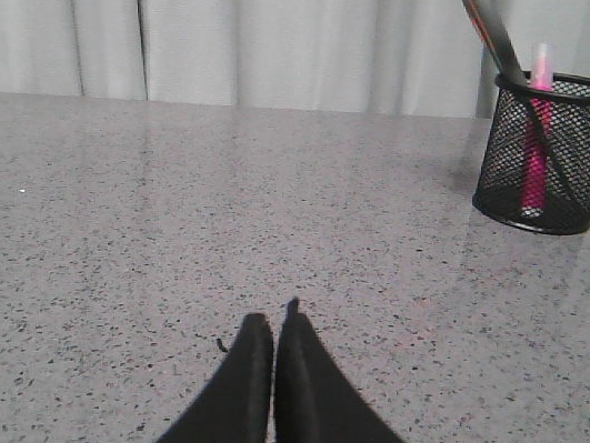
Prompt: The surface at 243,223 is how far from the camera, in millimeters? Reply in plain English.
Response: The depth of the surface at 243,223 is 363 millimetres.

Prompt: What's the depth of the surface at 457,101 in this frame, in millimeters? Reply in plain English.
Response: The estimated depth of the surface at 457,101 from the camera is 669 millimetres.

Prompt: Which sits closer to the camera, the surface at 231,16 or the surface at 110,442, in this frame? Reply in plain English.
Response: Looking at the surface at 231,16 and the surface at 110,442, the camera sits closer to the surface at 110,442.

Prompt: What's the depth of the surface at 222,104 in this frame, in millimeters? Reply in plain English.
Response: The estimated depth of the surface at 222,104 from the camera is 642 millimetres.

